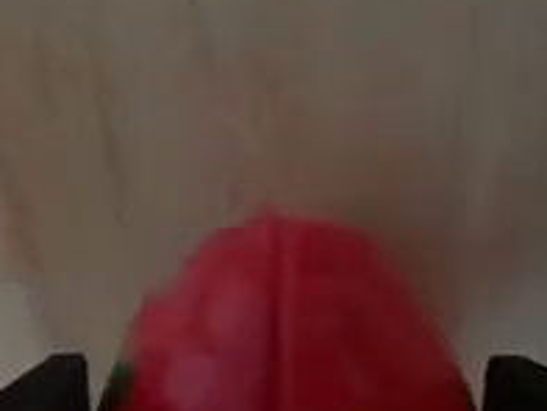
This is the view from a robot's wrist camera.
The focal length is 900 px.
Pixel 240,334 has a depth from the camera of 92 millimeters.
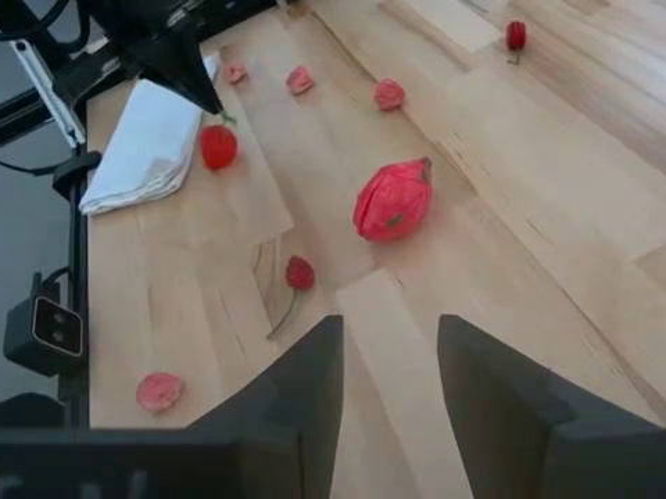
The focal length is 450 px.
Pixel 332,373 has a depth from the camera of 78 millimeters.
